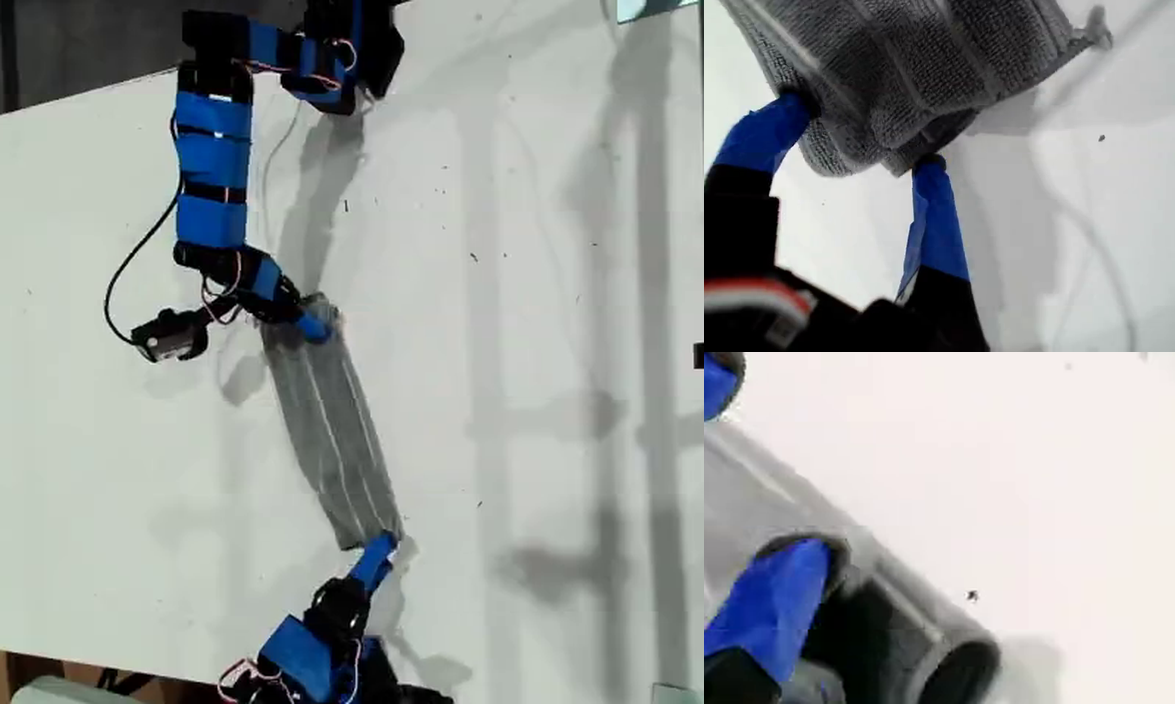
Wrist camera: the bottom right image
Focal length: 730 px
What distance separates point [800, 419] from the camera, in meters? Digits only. 0.284
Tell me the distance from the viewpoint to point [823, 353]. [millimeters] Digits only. 285
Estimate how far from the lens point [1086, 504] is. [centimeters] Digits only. 21.0
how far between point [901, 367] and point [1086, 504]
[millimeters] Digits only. 90
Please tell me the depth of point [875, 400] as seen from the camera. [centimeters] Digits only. 26.3
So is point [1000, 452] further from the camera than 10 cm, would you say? Yes
